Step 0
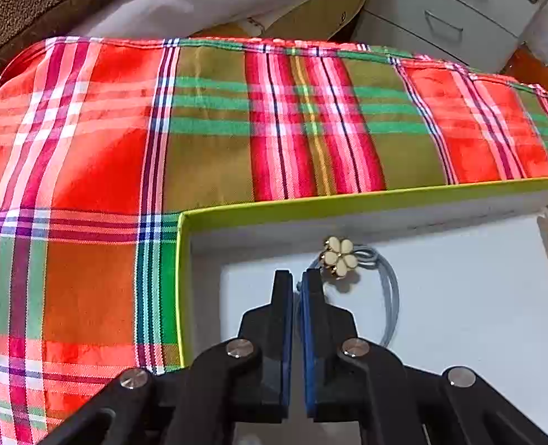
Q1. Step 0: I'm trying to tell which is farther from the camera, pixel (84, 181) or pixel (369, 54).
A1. Pixel (369, 54)

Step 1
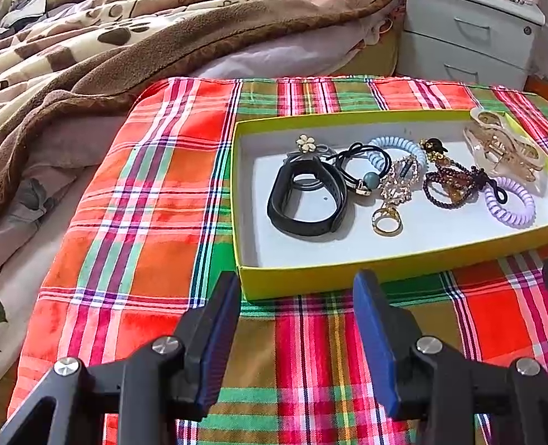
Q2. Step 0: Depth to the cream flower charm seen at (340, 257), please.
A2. 5.2 in

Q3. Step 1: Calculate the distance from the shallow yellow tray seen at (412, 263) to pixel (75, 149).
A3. 17.1 in

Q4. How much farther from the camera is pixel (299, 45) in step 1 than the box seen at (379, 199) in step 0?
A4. 17.6 in

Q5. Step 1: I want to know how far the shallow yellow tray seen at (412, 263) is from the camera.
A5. 7.3 in

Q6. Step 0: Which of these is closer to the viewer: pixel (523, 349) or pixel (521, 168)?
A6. Pixel (523, 349)

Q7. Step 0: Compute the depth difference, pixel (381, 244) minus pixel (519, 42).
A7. -16.3 in

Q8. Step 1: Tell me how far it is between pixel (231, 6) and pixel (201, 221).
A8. 19.9 in

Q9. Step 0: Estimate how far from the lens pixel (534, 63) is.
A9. 29.0 in

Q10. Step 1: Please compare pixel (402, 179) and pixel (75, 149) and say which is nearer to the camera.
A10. Pixel (402, 179)

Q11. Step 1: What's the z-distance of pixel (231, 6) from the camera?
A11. 21.6 in

